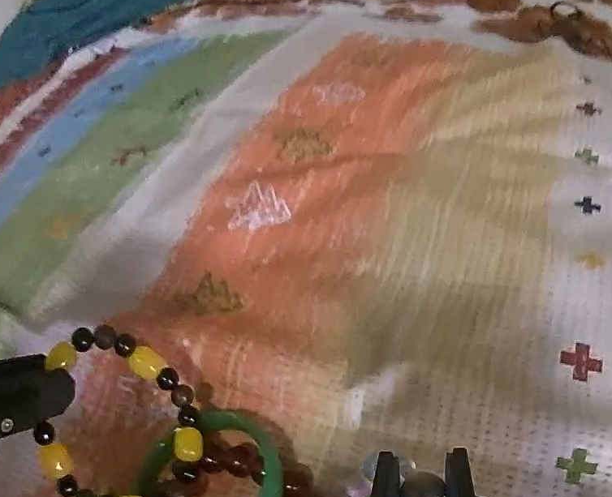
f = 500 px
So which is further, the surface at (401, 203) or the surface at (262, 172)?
the surface at (262, 172)
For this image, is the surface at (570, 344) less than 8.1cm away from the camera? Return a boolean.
false
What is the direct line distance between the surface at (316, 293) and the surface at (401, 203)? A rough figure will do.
approx. 8cm
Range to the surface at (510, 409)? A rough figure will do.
approx. 18cm
